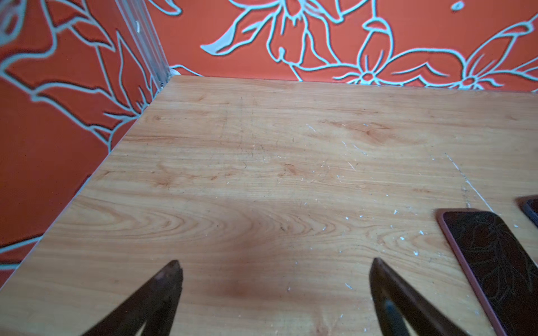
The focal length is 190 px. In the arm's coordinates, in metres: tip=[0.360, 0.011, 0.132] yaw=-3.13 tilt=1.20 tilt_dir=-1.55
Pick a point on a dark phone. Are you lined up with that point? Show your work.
Dark phone: at (494, 256)
Where the gripper would land if it went straight down: (273, 305)
Offset right in the picture ≈ 0.242 m
Offset up in the picture ≈ 0.039 m
Picture right, in the arm's axes = (cos(yaw), sin(yaw)) = (cos(-3.13), sin(-3.13)) = (-1.000, -0.012)
Picture up, in the arm's axes = (-sin(yaw), cos(yaw)) = (0.012, -1.000)
Move = offset right * picture right + offset up * picture up = 0.242 * (-1.000, -0.012) + 0.039 * (0.012, -1.000) = (-0.242, -0.042) m
Goal = tip + move = (0.360, 0.011) + (-0.242, -0.042) = (0.118, -0.031) m
Length of the move = sqrt((-0.242)^2 + (-0.042)^2) = 0.246 m
Lined up (within 0.02 m)? 0.246 >= 0.02, so no
